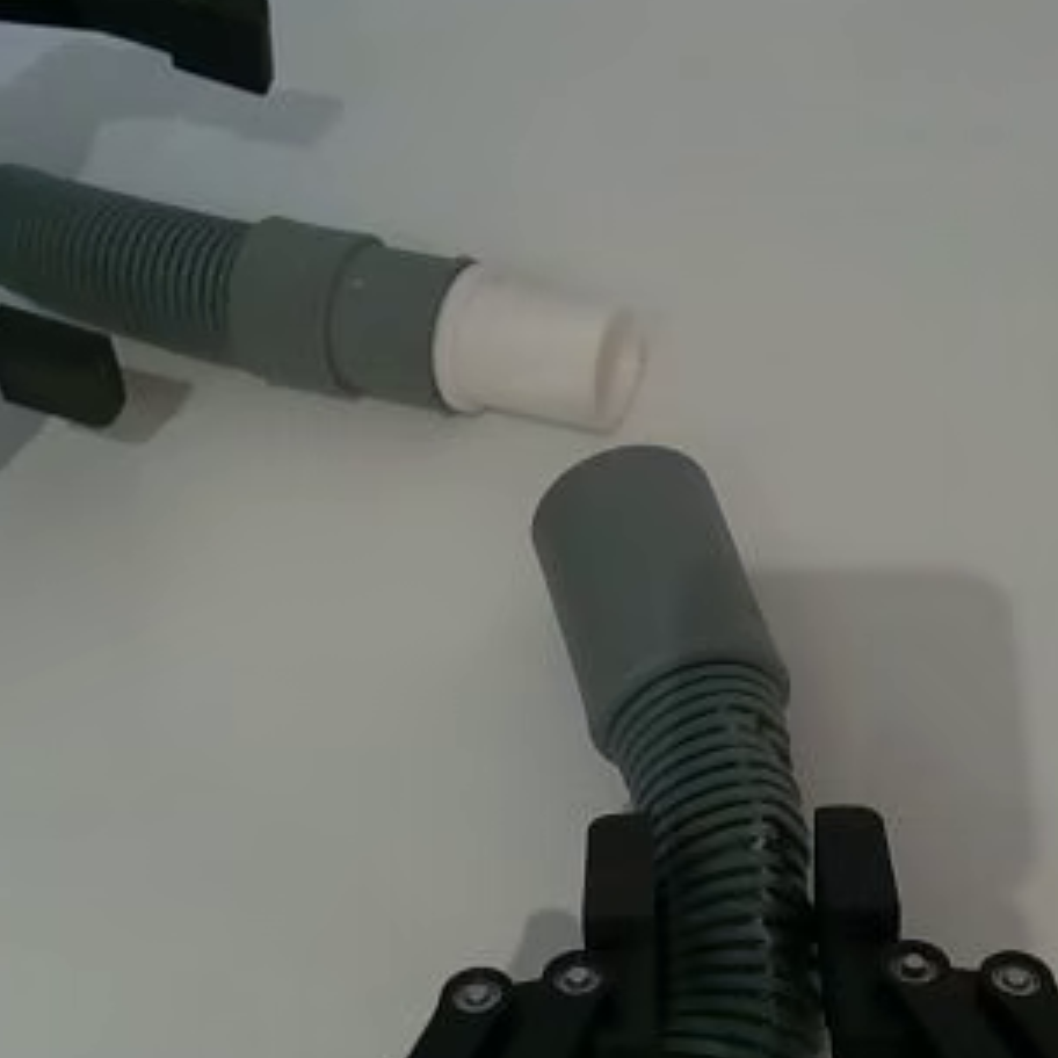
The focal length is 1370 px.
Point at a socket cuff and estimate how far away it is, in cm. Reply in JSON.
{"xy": [649, 572], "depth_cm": 18.0}
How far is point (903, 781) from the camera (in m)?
0.181
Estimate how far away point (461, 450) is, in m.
0.218
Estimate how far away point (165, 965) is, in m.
0.183
